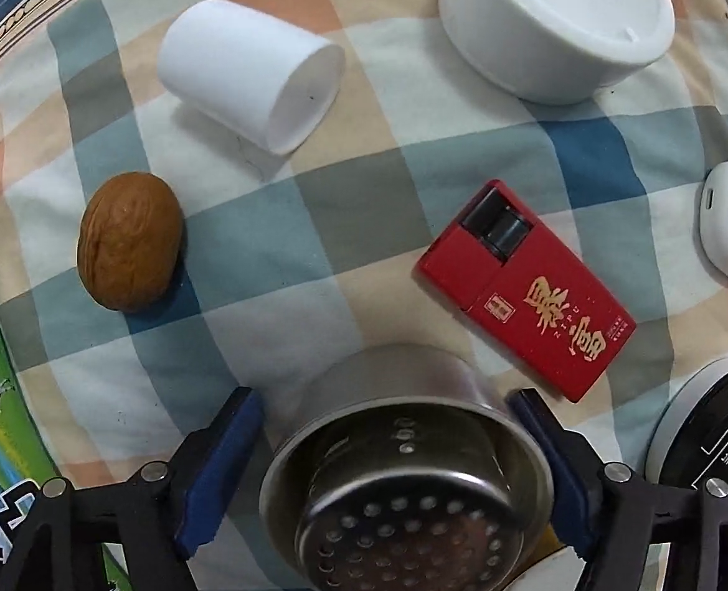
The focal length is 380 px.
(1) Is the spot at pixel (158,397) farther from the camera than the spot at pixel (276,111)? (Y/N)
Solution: Y.
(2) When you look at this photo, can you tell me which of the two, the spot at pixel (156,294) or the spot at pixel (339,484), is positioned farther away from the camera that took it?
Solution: The spot at pixel (156,294).
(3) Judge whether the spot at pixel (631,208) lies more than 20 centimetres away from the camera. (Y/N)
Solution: N.
